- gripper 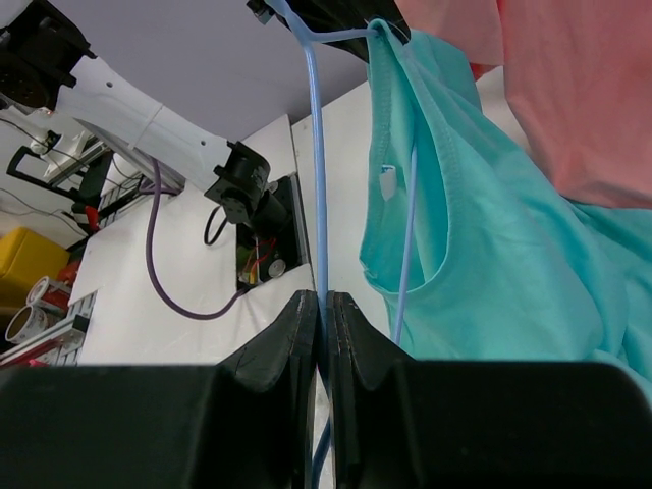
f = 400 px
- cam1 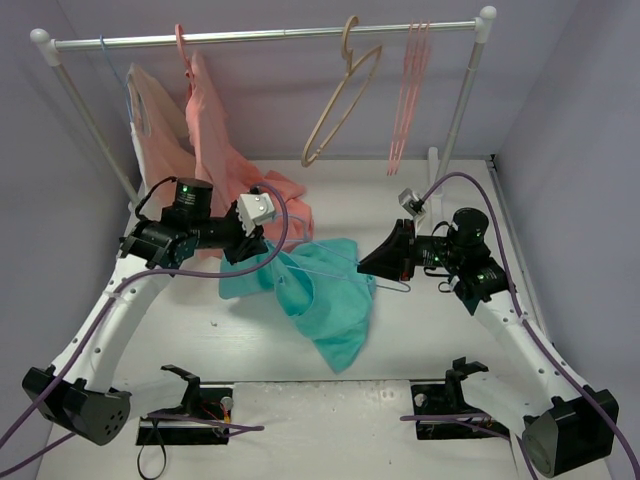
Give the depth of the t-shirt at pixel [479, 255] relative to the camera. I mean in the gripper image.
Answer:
28.4 centimeters.
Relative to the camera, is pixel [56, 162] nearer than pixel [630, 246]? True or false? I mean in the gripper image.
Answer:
False.
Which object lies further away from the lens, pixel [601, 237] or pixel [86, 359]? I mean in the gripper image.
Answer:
Pixel [86, 359].
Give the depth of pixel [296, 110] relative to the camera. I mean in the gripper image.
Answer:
81.4 centimeters.
